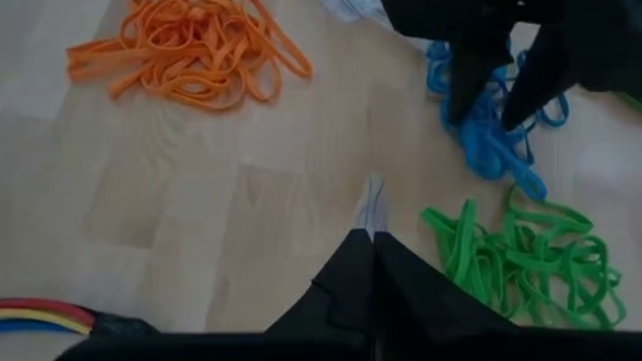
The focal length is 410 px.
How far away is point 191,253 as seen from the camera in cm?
25.5

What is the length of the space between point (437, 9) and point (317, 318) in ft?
0.60

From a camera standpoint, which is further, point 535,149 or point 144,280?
point 535,149

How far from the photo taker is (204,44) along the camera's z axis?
30.4 centimetres

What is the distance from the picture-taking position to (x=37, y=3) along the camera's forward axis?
314 mm

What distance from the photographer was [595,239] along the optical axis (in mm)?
280

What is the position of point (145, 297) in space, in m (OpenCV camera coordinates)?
(-0.102, 0.068, 0.240)

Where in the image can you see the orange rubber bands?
(187, 42)

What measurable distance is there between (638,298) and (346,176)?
22.8cm

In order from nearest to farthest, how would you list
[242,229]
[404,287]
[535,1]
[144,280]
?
[404,287], [535,1], [144,280], [242,229]

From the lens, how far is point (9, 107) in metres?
0.28

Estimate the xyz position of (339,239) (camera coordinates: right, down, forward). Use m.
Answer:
(0.013, 0.039, 0.273)

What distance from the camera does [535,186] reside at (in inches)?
12.15

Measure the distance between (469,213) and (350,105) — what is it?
0.394ft

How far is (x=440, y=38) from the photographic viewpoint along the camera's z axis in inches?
8.21

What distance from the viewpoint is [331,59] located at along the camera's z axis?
0.33 metres

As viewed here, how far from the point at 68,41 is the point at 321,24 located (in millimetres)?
194

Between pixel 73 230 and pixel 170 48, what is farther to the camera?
pixel 170 48
